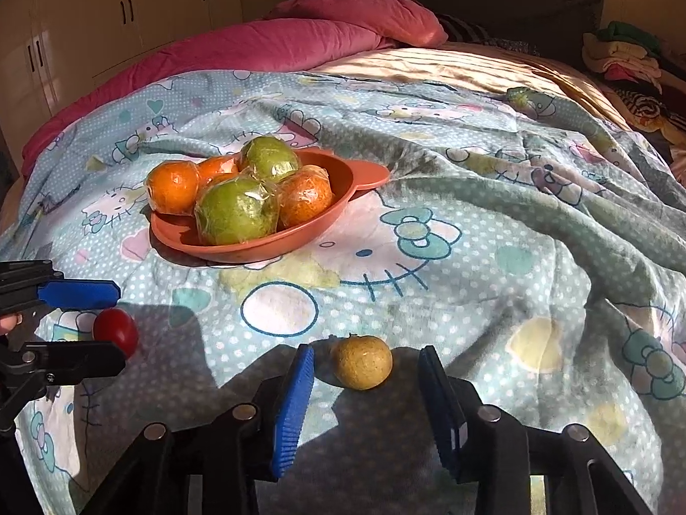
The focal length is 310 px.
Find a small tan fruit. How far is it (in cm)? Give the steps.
Pixel: (362, 360)
Endpoints: (333, 362), (392, 362)
Apparent size = 392 - 333 = 59 px
True size ~ 2.2 cm
Depth = focal length * true size / apparent size = 310 * 2.2 / 59 = 11.6 cm
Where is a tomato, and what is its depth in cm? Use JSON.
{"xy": [113, 326], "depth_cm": 12.2}
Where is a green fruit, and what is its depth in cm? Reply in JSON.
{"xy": [236, 210], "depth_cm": 13.4}
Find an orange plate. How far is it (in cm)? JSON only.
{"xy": [351, 176], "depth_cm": 18.5}
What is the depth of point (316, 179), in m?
0.168
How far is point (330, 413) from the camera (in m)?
0.109
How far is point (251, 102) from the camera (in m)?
0.351
